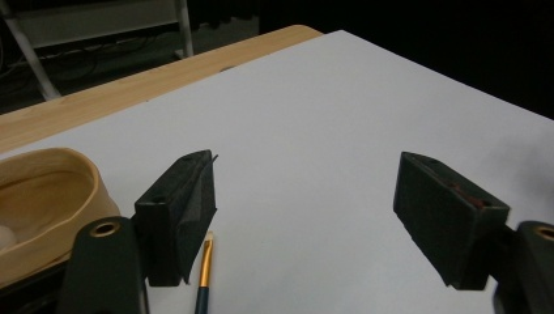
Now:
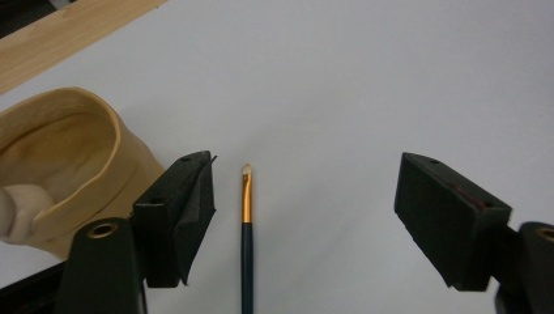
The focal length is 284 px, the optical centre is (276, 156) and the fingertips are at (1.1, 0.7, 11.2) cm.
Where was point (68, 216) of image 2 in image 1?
[25, 259]
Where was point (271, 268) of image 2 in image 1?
out of view
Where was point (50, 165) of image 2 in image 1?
[15, 222]
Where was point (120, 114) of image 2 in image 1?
[101, 174]
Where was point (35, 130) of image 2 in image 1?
[13, 184]
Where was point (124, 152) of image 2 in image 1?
[98, 202]
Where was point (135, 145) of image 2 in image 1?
[108, 202]
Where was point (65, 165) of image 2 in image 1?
[31, 223]
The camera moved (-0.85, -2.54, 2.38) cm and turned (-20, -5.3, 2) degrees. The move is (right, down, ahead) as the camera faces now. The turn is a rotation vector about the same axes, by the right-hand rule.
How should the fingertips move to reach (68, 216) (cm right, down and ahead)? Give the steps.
In image 1: (25, 259)
Lens distortion: small
Corrected for the turn = (25, 259) rotated by (20, 5.3, -2) degrees = (83, 159)
Shift in y = 159 − 216 = -57 px
Pixels from centre = 159 − 156 = 3 px
Depth = (focal length × move down − pixels from centre × move ahead) / shift = (284 × (-2.54) − 3 × 2.38) / (-57) = (-721.36 − 7.14) / (-57) = -728.5 / (-57) = 12.8 cm
Right of the camera = (x − centre x) × depth / focal length = (68 − 276) × 12.8 / 284 = -9.4 cm
Down from the camera = (y − centre y) × depth / focal length = (216 − 156) × 12.8 / 284 = 2.7 cm
From the fingertips = (right, down, depth) − fingertips = (-9.4, 2.7, 12.8) − (1.1, 0.7, 11.2) = (-10.5, 2.0, 1.6) cm
Is that point where the fingertips would close? no
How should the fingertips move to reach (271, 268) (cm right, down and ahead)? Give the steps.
In image 1: out of view, so can't triangulate
Depth ≈ 18.0 cm
Right of the camera = (x − centre x) × depth / focal length = (271 − 276) × 18.0 / 284 = -0.3 cm
Down from the camera = (y − centre y) × depth / focal length = (268 − 156) × 18.0 / 284 = 7.1 cm
From the fingertips = (right, down, depth) − fingertips = (-0.3, 7.1, 18.0) − (1.1, 0.7, 11.2) = (-1.4, 6.4, 6.8) cm
Is that point where the fingertips would close? no
